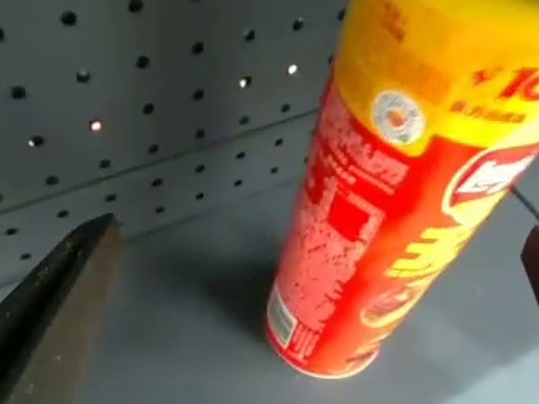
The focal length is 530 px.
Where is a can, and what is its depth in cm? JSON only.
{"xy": [476, 53], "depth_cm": 10.8}
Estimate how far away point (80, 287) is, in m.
0.103
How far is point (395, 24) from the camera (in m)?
0.116
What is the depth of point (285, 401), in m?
0.248
